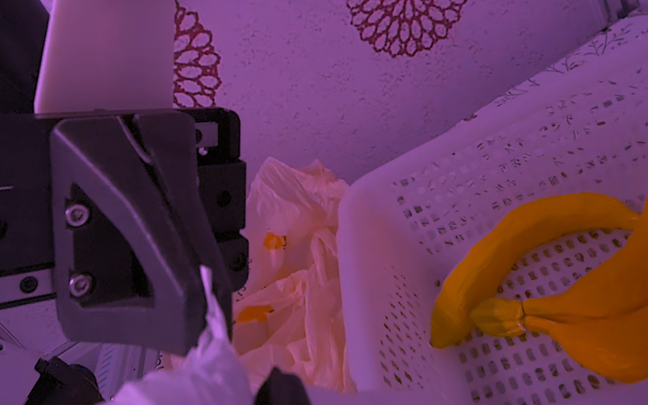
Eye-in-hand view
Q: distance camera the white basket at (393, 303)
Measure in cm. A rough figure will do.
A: 43
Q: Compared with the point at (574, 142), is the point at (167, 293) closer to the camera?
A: yes
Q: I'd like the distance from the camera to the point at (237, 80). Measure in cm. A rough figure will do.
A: 66
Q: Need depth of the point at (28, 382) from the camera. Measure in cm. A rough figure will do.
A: 41
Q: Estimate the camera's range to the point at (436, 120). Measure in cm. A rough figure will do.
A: 76
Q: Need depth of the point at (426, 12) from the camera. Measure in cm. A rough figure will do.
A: 68
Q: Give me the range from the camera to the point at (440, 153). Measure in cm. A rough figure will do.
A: 48
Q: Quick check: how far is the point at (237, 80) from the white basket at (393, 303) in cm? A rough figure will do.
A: 37
